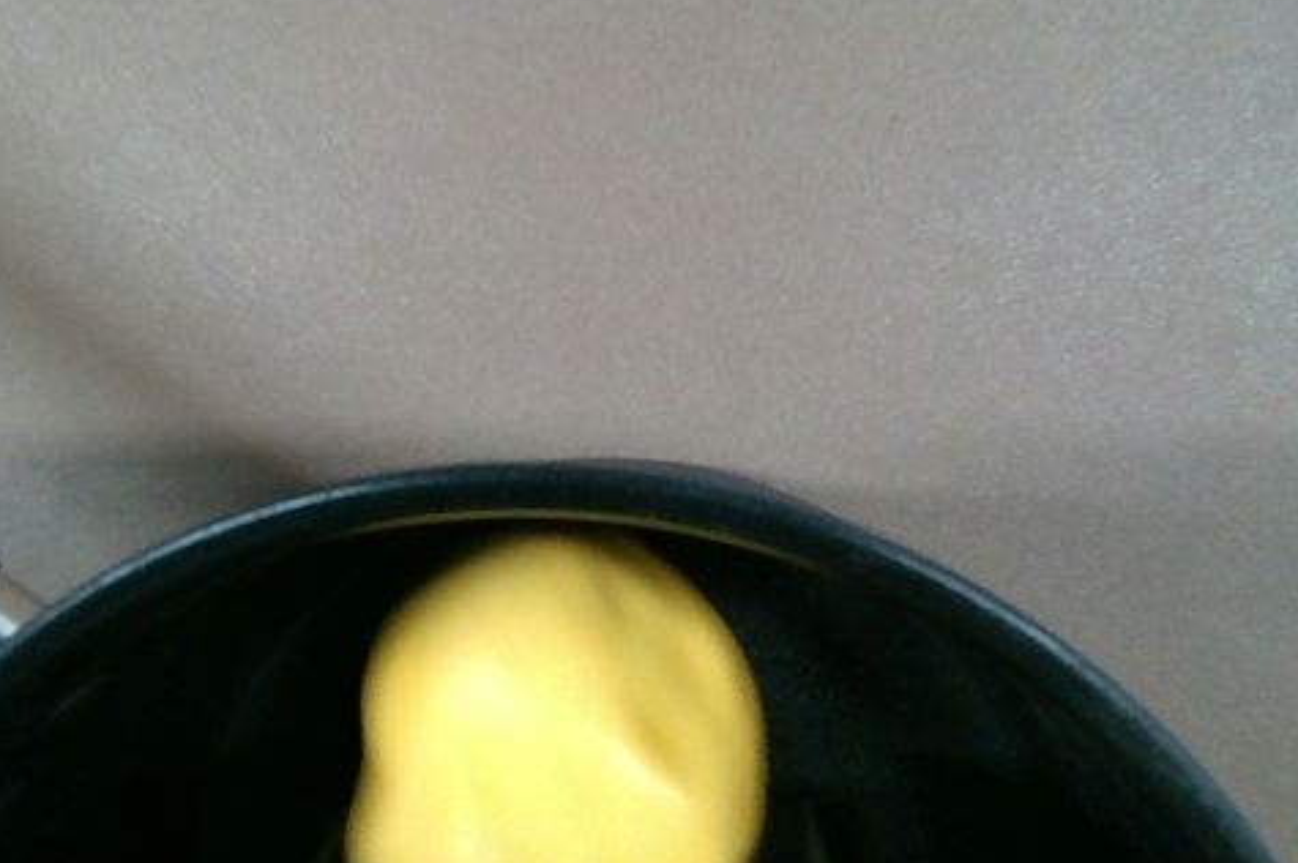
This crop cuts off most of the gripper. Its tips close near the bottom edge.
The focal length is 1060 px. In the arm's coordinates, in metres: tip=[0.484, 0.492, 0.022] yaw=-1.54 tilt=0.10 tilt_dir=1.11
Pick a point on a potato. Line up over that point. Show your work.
Potato: at (558, 828)
Spot straight below the gripper: (582, 847)
Error right in the image ~ 0.003 m
Error up in the image ~ 0.017 m
Image right, in the arm's axes = (cos(yaw), sin(yaw)) = (cos(-1.54), sin(-1.54)) = (0.031, -1.000)
Image up, in the arm's axes = (-sin(yaw), cos(yaw)) = (1.000, 0.031)
Move = error right * image right + error up * image up = 0.003 * (0.031, -1.000) + 0.017 * (1.000, 0.031) = (0.017, -0.002) m
Goal = tip + move = (0.484, 0.492) + (0.017, -0.002) = (0.501, 0.490) m
Distance to move = sqrt(0.017**2 + (-0.002)**2) = 0.017 m
Lined up to begin with (within 0.02 m)? 0.017 < 0.02, so yes
